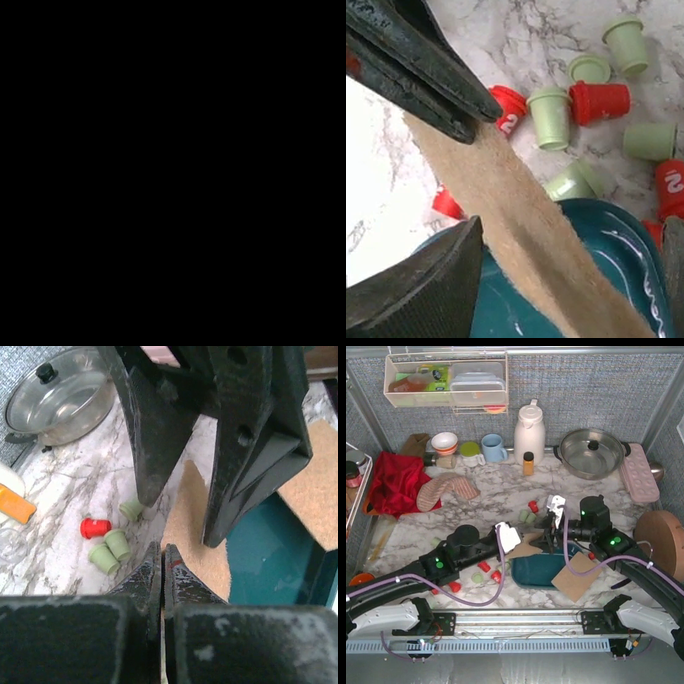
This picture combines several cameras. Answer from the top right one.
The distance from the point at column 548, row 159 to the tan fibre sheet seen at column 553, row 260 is 9.6 inches.
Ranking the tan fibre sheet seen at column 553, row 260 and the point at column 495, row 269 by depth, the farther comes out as the point at column 495, row 269.
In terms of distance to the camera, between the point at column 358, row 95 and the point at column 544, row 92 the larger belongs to the point at column 358, row 95.
